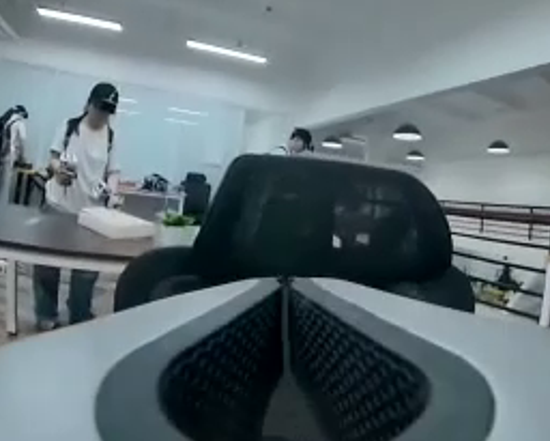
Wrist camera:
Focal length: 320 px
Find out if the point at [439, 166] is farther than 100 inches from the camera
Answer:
yes
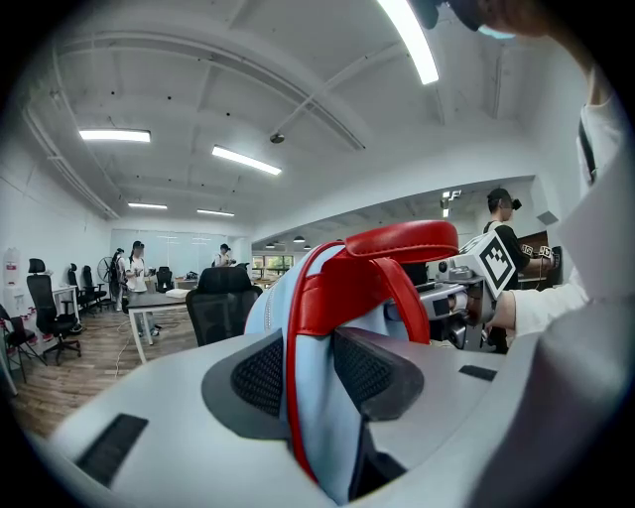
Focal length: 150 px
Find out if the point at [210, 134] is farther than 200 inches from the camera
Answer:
no
